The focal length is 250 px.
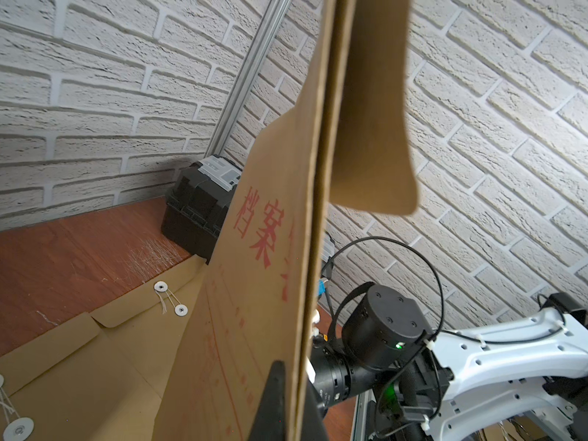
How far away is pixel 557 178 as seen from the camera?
0.54 m

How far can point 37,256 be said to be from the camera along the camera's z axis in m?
0.41

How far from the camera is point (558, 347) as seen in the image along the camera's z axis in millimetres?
302

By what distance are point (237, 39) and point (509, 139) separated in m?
0.65

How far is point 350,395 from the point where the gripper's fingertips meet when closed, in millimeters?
221

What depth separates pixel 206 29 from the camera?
52.3 cm

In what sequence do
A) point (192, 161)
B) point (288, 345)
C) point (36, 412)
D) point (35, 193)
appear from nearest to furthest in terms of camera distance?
point (288, 345), point (36, 412), point (35, 193), point (192, 161)

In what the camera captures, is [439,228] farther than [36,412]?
Yes

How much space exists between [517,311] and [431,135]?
46.3cm

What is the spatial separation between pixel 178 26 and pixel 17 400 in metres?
0.59

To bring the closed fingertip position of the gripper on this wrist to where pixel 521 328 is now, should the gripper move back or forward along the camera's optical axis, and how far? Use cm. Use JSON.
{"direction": "forward", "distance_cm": 22.9}

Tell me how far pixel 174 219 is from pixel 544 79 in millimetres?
808

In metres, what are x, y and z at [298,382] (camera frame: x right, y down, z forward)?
(0.001, 0.044, 0.071)

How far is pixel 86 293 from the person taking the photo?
40.8 centimetres

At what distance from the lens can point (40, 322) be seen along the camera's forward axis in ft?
1.14

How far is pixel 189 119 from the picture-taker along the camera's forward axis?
641 millimetres

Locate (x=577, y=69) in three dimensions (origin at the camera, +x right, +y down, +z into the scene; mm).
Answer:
(530, -265, 485)

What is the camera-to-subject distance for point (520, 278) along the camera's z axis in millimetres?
606

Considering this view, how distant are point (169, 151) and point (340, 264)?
569 mm

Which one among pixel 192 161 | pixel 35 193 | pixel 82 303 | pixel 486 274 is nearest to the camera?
pixel 82 303

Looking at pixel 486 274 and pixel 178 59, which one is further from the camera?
pixel 486 274

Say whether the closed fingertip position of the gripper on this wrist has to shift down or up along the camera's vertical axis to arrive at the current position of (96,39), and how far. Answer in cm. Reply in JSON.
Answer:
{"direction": "up", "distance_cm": 31.1}

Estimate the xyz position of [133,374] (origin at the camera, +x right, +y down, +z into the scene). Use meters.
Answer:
(-0.243, 0.218, 0.361)

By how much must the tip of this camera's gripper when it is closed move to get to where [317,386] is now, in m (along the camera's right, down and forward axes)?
(0.025, 0.097, 0.142)

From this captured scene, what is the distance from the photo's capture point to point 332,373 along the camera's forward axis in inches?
9.82

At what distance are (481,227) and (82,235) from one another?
0.88 m

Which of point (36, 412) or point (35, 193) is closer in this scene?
point (36, 412)
